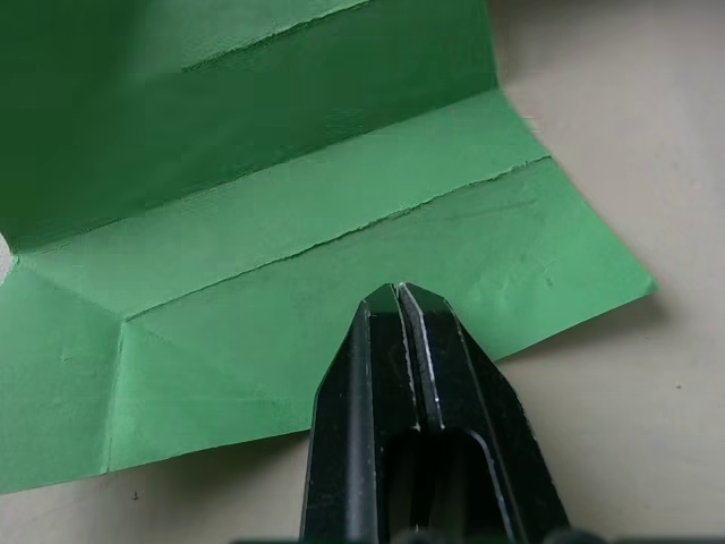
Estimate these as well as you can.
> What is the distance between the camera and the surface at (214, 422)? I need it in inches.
3.5 in.
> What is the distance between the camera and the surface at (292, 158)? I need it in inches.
5.2 in.
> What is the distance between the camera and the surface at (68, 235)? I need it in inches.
5.0 in.
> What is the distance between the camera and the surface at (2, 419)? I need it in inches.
3.4 in.
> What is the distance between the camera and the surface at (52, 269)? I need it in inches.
4.7 in.
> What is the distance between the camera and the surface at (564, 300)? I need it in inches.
3.9 in.
